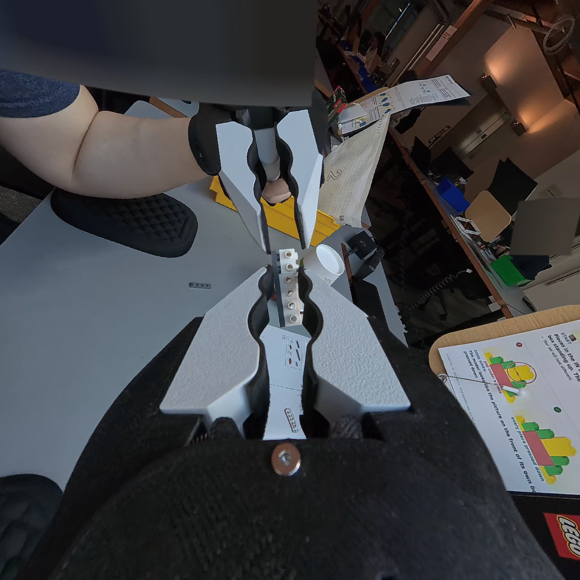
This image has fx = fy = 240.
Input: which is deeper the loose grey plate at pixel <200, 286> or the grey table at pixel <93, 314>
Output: Looks like the loose grey plate.
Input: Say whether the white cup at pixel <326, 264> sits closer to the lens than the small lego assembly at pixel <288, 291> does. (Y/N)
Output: N
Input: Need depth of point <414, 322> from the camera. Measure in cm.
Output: Point <414, 322> sits about 230.6 centimetres away.
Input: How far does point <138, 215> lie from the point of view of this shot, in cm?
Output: 37.6 centimetres.
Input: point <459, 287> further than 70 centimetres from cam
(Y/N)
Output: Y
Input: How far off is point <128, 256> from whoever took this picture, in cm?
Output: The depth is 35.1 centimetres.
